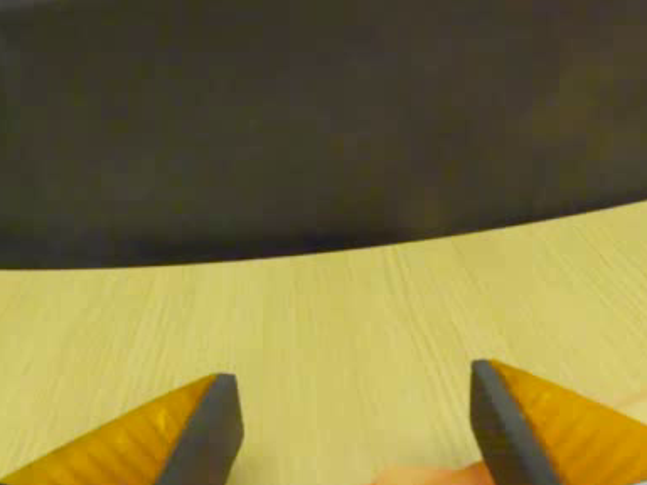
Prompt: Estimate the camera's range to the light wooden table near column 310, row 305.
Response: 30.5cm.

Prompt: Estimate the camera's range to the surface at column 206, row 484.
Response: 12.2cm.

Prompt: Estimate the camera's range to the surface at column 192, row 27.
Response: 26.8cm.

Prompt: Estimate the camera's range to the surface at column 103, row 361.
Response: 27.0cm.

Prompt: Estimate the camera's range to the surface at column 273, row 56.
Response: 28.0cm.

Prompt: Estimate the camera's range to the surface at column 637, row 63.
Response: 28.9cm.

